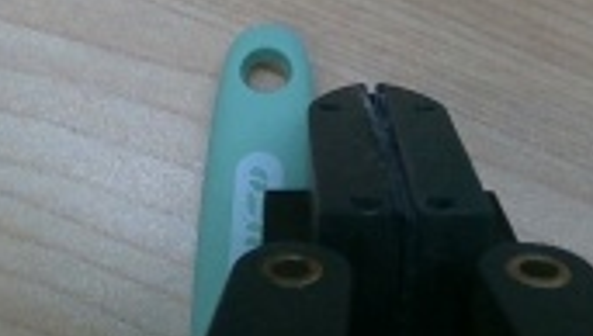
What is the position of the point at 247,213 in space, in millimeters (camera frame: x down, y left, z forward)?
(5, 6, 92)

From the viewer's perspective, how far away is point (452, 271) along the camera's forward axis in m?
0.077

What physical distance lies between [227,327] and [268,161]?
33 mm

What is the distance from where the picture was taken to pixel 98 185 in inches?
4.72

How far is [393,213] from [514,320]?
1.7 centimetres

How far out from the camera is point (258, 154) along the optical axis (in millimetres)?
96

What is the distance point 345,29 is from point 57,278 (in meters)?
0.061

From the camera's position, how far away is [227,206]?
0.096 metres

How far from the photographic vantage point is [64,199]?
11.9cm

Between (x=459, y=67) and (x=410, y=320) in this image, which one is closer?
(x=410, y=320)

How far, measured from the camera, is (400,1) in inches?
5.08

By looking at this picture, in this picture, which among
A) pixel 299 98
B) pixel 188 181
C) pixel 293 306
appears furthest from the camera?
pixel 188 181

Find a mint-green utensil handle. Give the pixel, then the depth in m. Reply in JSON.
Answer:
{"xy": [244, 188], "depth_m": 0.094}

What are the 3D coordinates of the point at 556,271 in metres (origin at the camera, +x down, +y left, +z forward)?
(0.010, -0.025, 0.072)

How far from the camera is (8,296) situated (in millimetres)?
115

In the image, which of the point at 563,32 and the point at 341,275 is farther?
the point at 563,32

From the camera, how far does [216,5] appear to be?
128 millimetres
